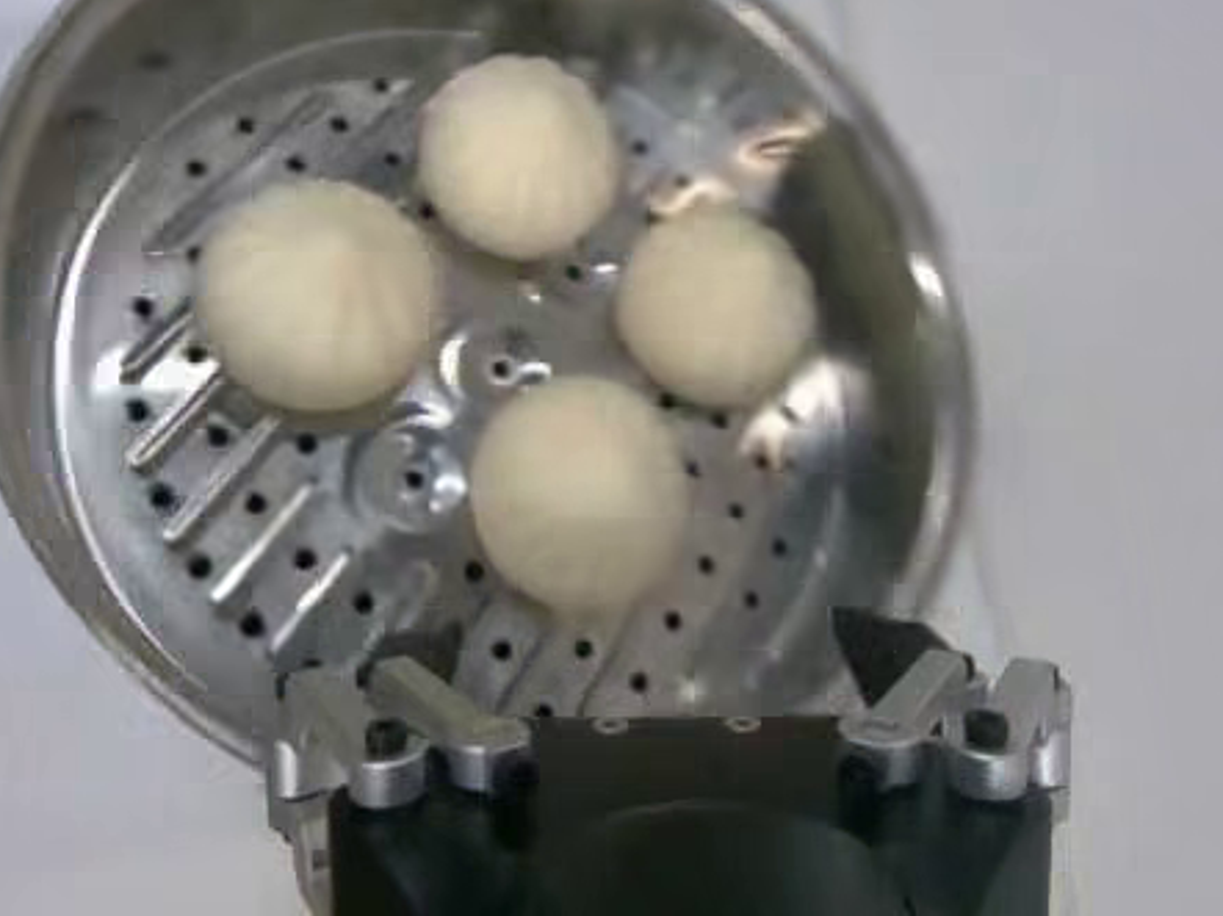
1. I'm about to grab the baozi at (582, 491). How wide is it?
2.7 in
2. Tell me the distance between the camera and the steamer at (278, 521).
11.2 in
